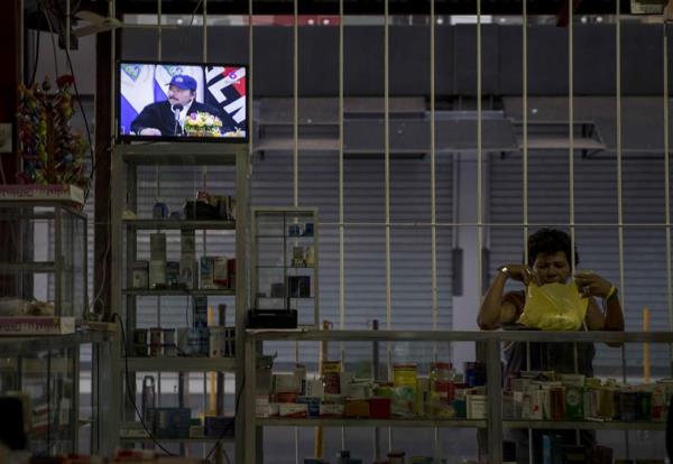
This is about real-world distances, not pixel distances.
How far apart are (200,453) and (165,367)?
1118 mm

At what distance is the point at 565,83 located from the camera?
39.5ft

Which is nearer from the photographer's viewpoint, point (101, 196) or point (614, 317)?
point (614, 317)

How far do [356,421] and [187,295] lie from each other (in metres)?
1.16

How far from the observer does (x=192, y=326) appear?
6051 millimetres

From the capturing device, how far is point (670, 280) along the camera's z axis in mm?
6801

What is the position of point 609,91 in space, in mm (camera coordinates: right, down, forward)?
(2892, -1490, 12109)

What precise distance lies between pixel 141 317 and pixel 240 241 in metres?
0.75

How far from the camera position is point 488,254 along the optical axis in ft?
44.7

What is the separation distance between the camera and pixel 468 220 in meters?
13.6

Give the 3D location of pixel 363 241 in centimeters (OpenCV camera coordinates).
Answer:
(33, 11, 1369)

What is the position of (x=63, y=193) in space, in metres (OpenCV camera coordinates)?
(-1.19, -0.17, 4.97)

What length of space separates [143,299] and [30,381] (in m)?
1.76

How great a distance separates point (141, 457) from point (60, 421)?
3.91 feet

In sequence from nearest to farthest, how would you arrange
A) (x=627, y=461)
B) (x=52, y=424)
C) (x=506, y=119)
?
(x=52, y=424)
(x=627, y=461)
(x=506, y=119)

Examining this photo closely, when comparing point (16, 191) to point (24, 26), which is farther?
point (24, 26)

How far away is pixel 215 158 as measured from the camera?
6.16m

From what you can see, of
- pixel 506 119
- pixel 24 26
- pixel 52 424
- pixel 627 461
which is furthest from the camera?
pixel 506 119

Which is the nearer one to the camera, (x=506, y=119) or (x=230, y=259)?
(x=230, y=259)

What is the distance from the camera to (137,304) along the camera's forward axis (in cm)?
615

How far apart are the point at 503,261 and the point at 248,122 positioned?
8.13 metres

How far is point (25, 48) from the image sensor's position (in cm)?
678

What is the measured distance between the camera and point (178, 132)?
5.96 meters
